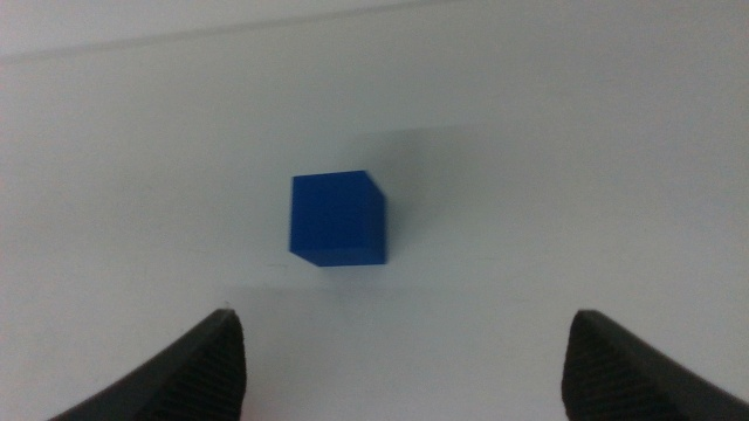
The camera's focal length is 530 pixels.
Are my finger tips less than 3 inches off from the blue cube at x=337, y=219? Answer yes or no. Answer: no
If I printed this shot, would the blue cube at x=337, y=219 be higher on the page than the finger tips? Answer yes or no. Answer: yes
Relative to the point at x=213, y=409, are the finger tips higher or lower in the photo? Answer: higher
